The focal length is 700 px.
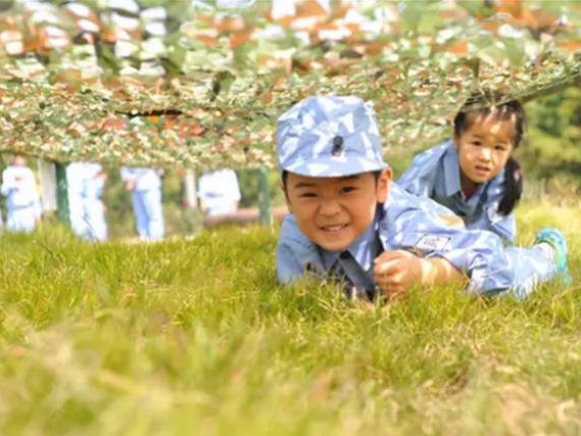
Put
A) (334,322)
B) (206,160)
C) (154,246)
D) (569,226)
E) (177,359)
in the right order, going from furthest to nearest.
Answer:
(206,160) → (569,226) → (154,246) → (334,322) → (177,359)

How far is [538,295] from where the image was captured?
2.39 meters

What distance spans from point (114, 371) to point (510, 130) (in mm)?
3033

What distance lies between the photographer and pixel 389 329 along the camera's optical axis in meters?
1.97

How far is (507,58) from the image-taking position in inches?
78.0

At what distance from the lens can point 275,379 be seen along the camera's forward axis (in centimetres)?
133

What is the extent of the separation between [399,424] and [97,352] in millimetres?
614

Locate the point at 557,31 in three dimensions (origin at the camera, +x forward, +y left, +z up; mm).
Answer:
(1932, -744, 522)

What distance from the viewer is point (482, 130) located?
3.69 meters

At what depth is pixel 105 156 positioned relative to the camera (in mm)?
6488

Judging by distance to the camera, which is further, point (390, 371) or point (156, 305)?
point (156, 305)

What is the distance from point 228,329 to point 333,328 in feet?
1.13

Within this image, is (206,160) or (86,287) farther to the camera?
(206,160)

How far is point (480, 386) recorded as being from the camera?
1.42 m

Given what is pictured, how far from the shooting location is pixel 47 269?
304 centimetres

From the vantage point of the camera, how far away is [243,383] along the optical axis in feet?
3.82

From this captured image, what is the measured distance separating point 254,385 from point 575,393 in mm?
780

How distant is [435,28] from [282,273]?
47.5 inches

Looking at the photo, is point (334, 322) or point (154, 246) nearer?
point (334, 322)

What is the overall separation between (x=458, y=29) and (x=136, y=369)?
1.34 meters

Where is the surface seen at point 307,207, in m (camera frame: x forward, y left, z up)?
(2.43, -0.06, 0.04)

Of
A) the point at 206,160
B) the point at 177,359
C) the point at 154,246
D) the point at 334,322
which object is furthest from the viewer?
the point at 206,160

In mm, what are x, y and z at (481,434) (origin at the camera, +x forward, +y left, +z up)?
(1240, -342, -387)
